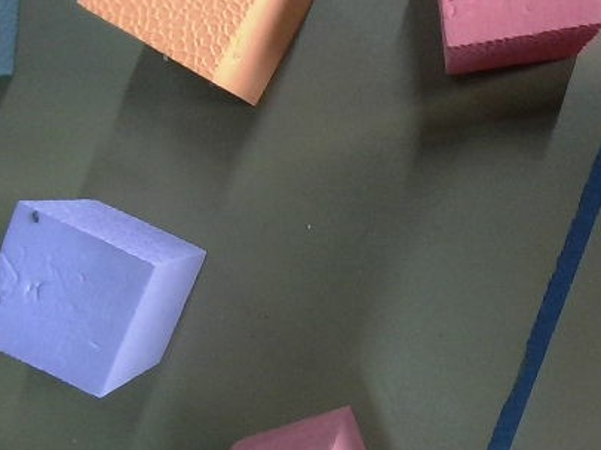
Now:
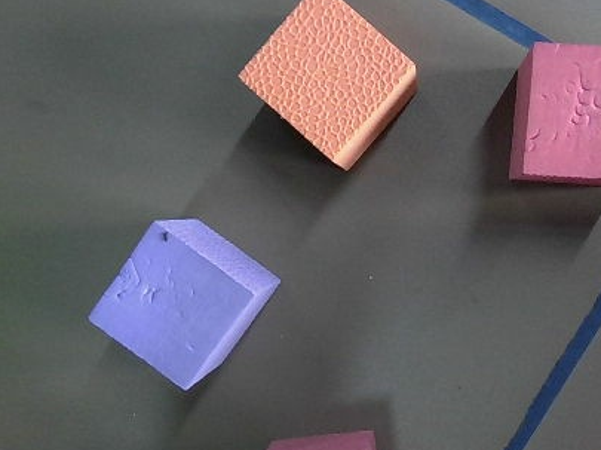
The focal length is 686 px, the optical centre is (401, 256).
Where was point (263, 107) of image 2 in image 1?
[143, 52]
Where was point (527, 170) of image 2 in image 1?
[452, 41]
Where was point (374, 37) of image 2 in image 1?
out of view
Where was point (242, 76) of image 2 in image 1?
[81, 0]
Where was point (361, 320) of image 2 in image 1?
[308, 278]
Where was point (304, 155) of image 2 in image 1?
[206, 99]
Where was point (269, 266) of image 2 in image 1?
[188, 237]
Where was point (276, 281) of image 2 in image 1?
[199, 252]
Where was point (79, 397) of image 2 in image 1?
[8, 433]
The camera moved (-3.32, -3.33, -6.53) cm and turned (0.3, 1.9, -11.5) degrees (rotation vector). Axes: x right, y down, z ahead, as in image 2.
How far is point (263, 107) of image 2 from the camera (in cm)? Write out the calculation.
In image 1: (143, 52)
Lens distortion: small
Without the rotation = (143, 52) rotated by (-0.3, -1.9, 11.5) degrees = (164, 3)
Parallax in y = 3 - 107 = -104 px
Pixels from centre = 3 - 256 = -253 px
Depth = (focal length * move down - pixels from centre * move ahead) / parallax = (686 * (-3.33) - (-253) * (-6.53)) / (-104) = (-2284.38 - 1652.09) / (-104) = -3936.47 / (-104) = 37.9 cm
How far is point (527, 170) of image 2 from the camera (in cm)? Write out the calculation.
In image 1: (452, 41)
Lens distortion: small
Without the rotation = (452, 41) rotated by (-0.3, -1.9, 11.5) degrees = (471, 58)
Parallax in y = 58 - 170 = -112 px
Pixels from centre = 58 - 256 = -198 px
Depth = (focal length * move down - pixels from centre * move ahead) / parallax = (686 * (-3.33) - (-198) * (-6.53)) / (-112) = (-2284.38 - 1292.94) / (-112) = -3577.32 / (-112) = 31.9 cm
